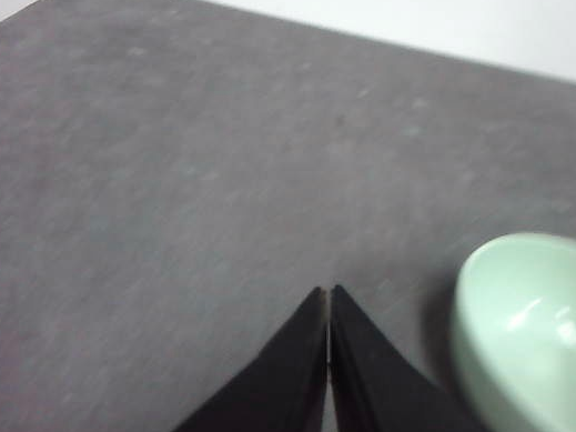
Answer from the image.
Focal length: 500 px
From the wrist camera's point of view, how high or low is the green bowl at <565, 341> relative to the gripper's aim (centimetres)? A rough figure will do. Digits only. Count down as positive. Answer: 12
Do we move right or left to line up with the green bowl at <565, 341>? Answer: right
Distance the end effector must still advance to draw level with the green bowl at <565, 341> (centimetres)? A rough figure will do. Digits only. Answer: 14
